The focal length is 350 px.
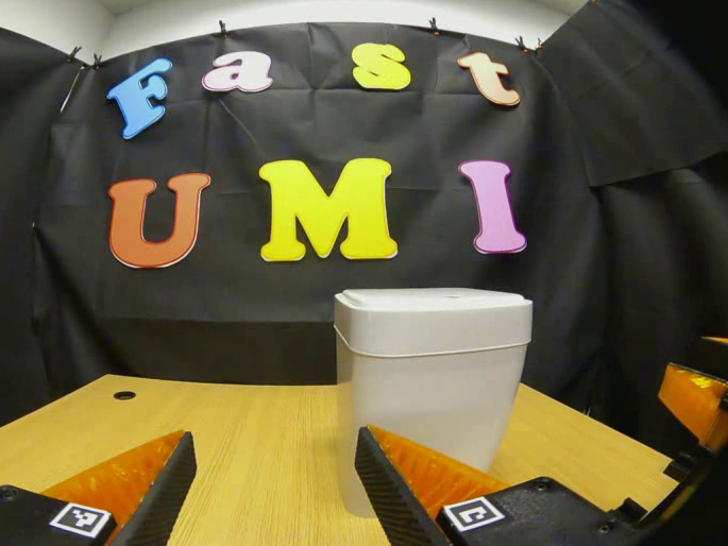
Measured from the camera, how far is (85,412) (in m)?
0.40

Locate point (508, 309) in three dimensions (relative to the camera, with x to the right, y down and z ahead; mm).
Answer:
(128, 33, 277)

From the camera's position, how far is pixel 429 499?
0.09 metres

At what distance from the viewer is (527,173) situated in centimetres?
92.1

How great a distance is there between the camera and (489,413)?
11.17 inches

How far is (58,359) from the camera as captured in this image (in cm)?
64.1

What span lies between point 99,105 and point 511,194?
4.334 feet

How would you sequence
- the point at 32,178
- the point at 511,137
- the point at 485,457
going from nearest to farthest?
the point at 485,457 < the point at 32,178 < the point at 511,137

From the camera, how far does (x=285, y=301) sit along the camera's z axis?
2.607 feet

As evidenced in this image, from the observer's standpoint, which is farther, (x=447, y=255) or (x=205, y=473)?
(x=447, y=255)

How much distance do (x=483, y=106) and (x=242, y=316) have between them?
1.03 metres

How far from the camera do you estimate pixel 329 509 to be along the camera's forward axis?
0.30m

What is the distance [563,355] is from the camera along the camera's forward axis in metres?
0.85

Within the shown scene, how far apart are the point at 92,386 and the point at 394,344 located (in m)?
0.70

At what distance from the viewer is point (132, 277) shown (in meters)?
0.73

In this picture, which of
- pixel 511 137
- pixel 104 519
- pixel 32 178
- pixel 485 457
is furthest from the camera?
pixel 511 137

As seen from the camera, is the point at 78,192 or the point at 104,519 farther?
the point at 78,192

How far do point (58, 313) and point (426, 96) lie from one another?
1342 millimetres

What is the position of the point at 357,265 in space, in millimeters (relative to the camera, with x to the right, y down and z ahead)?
(-15, -23, 847)

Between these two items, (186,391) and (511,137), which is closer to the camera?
(186,391)

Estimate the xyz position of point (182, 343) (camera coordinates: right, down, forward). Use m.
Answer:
(-0.445, 0.199, 0.738)

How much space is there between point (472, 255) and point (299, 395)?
594 mm
